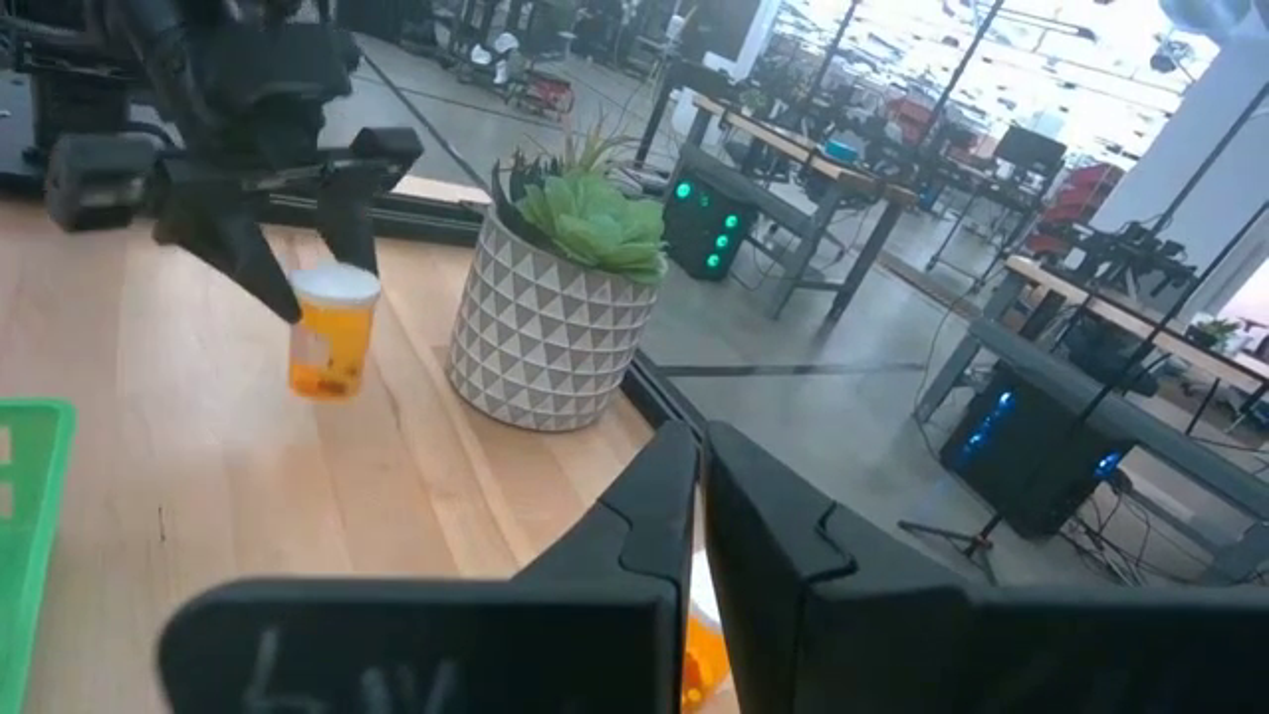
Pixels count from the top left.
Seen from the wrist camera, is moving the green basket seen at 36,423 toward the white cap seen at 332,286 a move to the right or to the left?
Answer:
right
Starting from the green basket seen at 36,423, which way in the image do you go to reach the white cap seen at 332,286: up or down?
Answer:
up
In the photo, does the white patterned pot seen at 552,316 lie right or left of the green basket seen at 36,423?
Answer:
right
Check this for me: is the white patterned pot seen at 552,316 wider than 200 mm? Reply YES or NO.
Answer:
NO
